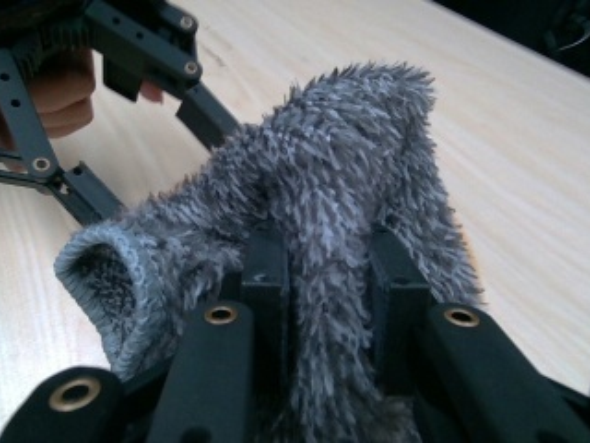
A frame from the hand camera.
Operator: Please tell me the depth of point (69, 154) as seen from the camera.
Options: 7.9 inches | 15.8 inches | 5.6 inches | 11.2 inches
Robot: 11.2 inches
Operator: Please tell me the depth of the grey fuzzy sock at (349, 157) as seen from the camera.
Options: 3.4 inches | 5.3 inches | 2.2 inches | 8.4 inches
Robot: 3.4 inches
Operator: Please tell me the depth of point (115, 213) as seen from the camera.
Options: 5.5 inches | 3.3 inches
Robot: 5.5 inches
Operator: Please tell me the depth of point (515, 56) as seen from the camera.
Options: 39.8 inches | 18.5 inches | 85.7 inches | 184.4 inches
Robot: 18.5 inches
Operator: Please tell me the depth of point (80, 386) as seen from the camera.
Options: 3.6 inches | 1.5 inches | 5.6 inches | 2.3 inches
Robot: 2.3 inches
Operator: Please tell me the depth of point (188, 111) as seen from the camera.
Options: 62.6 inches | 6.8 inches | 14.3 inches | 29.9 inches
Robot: 6.8 inches
